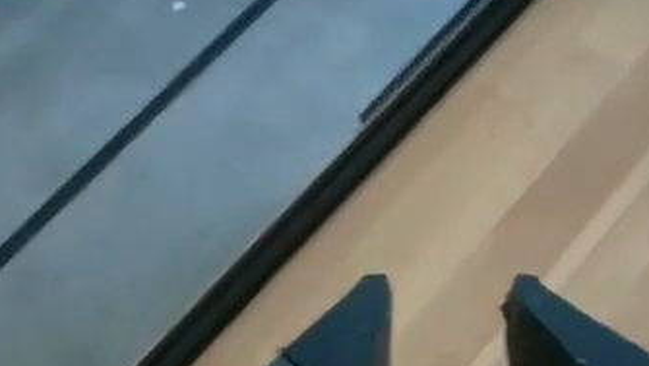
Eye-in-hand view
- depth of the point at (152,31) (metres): 2.1
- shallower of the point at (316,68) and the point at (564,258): point at (564,258)
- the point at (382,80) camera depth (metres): 1.6
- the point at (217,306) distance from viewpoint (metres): 0.4
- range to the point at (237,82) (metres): 1.8
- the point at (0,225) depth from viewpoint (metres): 1.8
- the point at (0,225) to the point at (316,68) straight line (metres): 1.0
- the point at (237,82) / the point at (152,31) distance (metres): 0.5
